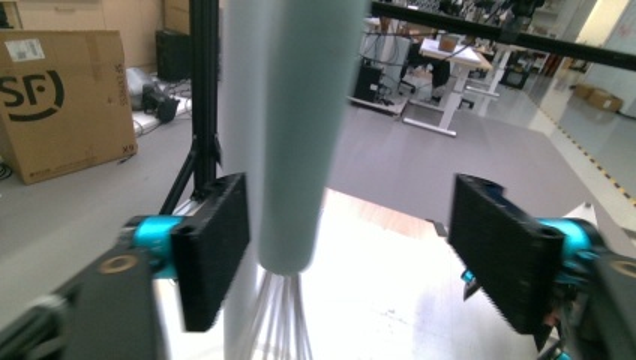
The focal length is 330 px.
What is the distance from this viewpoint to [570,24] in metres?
4.856

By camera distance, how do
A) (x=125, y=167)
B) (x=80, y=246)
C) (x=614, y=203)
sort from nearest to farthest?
1. (x=80, y=246)
2. (x=125, y=167)
3. (x=614, y=203)

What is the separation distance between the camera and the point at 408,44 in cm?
317.3

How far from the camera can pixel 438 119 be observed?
129.85 inches

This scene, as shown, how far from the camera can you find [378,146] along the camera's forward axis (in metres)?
2.503

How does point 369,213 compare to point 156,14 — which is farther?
point 156,14

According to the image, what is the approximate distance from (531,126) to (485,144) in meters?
1.278

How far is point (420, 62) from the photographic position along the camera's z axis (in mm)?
3489

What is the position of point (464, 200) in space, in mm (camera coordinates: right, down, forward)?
(43, 6, 95)

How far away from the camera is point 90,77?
4.925 feet

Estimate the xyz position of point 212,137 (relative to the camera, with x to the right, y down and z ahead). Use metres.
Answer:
(-0.458, -0.185, 1.405)

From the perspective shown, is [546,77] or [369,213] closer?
[369,213]

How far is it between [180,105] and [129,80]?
1.156 ft

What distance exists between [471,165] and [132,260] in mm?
2729

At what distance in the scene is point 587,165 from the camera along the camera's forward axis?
2.955 meters

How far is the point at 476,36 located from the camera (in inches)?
41.13

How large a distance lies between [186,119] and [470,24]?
197.3 cm
